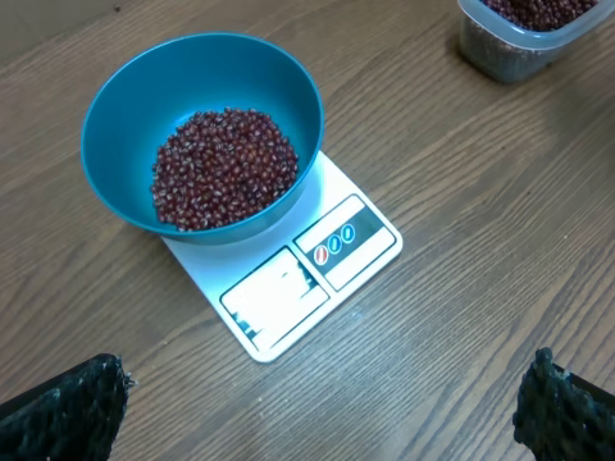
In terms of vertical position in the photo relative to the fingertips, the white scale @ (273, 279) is further up.
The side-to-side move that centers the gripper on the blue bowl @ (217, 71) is 0.091 m to the left.
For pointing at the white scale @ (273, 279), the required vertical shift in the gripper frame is down.
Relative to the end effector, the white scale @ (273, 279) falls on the left.
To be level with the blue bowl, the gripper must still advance 0.293 m.
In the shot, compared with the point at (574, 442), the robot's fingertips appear higher.
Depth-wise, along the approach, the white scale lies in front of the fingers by 0.206 m.
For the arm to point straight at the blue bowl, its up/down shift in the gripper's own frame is 0.040 m up.
